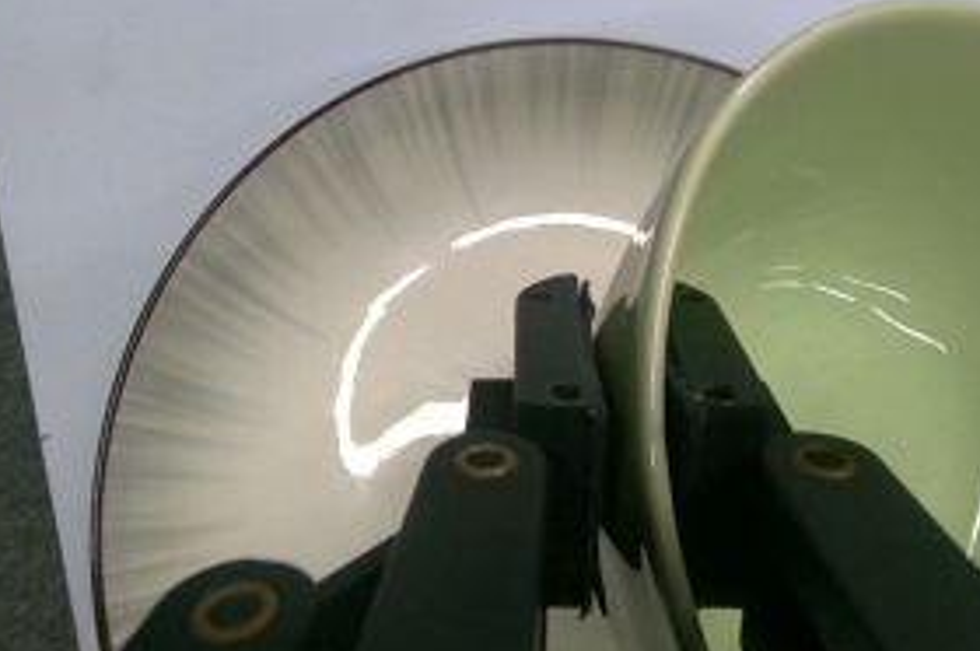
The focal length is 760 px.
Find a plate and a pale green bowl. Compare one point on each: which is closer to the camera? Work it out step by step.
Plate: at (463, 183), depth ≈ 17.0 cm
Pale green bowl: at (971, 236), depth ≈ 12.0 cm
Depths: 12.0 < 17.0
Answer: pale green bowl
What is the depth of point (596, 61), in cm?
16.5
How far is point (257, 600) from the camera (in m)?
0.057
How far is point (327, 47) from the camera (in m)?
0.188
